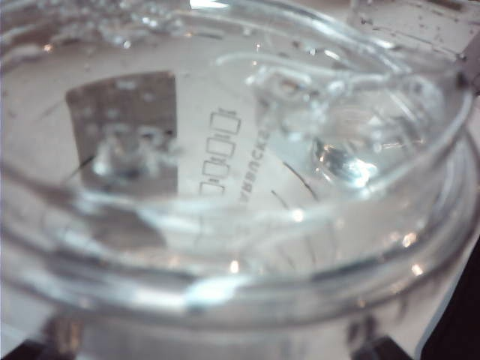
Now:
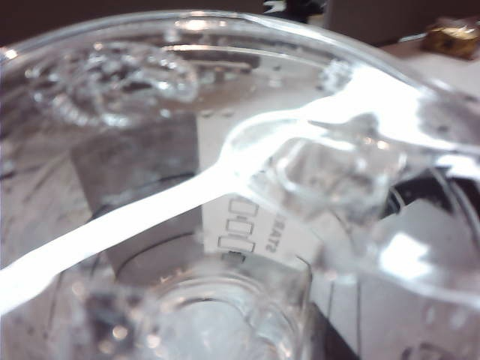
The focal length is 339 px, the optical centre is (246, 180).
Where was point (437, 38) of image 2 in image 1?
out of view
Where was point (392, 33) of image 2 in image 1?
out of view
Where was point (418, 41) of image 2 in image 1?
out of view
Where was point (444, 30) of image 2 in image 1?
out of view
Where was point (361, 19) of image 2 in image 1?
out of view
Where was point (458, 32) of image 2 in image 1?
out of view
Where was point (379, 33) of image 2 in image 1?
out of view
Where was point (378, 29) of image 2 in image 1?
out of view
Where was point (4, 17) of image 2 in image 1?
out of view
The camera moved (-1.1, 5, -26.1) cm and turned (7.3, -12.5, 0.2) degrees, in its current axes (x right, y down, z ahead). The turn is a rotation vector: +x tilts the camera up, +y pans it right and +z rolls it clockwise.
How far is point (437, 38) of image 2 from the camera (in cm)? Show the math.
Same point in image 1: out of view, so can't triangulate
Depth ≈ 94.3 cm
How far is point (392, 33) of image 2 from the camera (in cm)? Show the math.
Same point in image 1: out of view, so can't triangulate
Depth ≈ 96.3 cm
